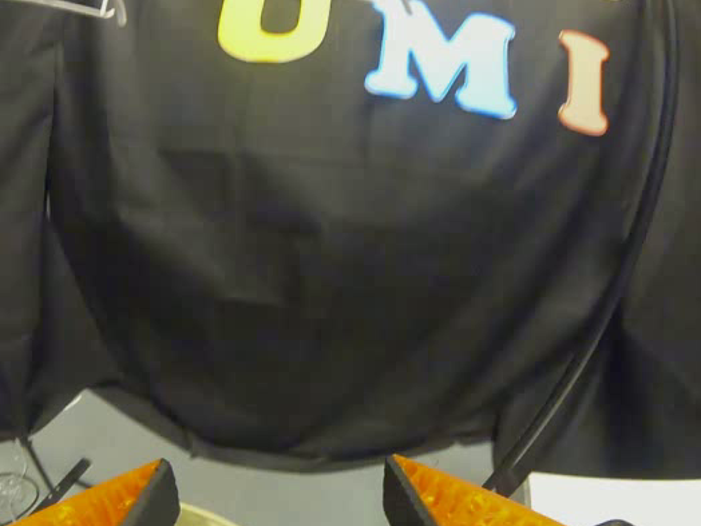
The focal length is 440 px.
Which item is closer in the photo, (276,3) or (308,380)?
(276,3)

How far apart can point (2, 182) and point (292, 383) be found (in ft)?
3.290

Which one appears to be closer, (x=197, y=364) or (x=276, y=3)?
(x=276, y=3)

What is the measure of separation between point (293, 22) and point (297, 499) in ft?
4.663

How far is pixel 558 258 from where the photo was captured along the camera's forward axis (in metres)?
1.065

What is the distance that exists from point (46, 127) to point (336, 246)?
0.866m

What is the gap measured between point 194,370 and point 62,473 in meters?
0.573

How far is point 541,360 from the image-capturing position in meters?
1.170

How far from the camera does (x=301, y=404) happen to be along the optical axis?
1.146 metres

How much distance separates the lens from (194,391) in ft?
3.543

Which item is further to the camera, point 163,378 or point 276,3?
point 163,378

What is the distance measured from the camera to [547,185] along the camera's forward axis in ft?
3.176

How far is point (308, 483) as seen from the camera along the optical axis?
42.87 inches

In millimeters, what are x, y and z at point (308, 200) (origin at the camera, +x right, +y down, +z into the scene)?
(-92, -160, 947)

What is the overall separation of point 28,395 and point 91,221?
68.7cm

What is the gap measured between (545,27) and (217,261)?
3.503 feet

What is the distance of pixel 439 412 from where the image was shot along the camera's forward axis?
48.19 inches

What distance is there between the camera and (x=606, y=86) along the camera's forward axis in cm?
88.3

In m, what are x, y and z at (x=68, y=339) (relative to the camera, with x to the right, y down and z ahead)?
(-0.797, 0.248, 1.016)

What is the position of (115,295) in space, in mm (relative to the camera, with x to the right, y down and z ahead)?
(-611, 94, 999)

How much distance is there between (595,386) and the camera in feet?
3.257
